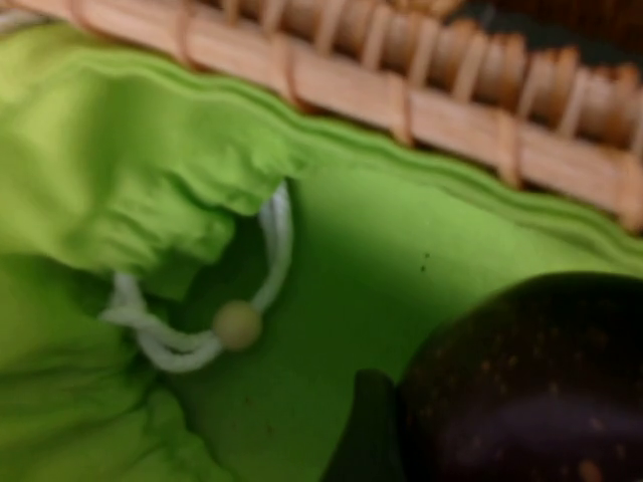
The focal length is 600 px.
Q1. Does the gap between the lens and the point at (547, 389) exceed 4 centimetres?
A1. Yes.

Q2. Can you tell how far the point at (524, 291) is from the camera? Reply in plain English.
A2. I'd estimate 9.6 centimetres.

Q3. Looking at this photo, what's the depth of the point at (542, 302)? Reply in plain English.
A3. It's about 9.1 centimetres away.

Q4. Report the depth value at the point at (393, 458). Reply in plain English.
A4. About 8.5 centimetres.

